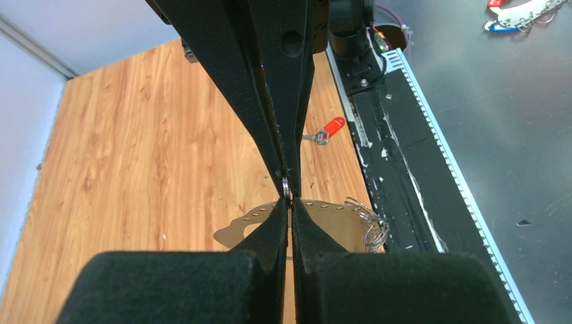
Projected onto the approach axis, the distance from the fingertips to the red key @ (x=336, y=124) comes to 29.4 centimetres.
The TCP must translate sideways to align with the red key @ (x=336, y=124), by 7.4 centimetres right.
